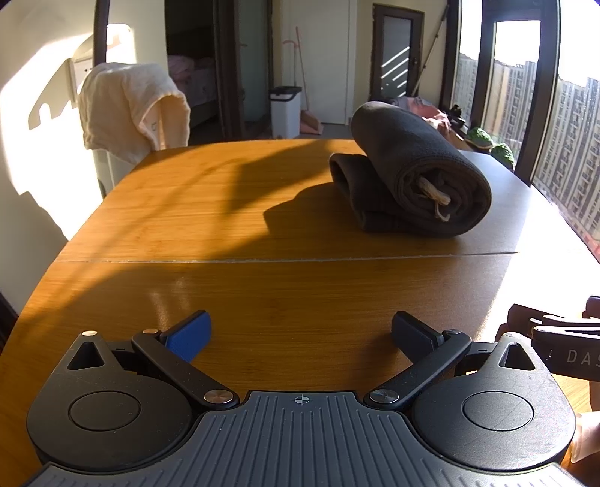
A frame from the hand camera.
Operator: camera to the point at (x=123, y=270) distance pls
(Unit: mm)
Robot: About 189mm.
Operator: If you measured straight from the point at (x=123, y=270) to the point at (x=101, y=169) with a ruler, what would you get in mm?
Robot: About 342mm.
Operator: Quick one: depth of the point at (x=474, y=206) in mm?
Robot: About 201mm.
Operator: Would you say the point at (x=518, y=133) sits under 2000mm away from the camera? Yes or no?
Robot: Yes.
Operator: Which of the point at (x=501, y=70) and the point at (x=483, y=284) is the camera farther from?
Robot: The point at (x=501, y=70).
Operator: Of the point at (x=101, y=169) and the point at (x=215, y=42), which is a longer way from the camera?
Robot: The point at (x=215, y=42).
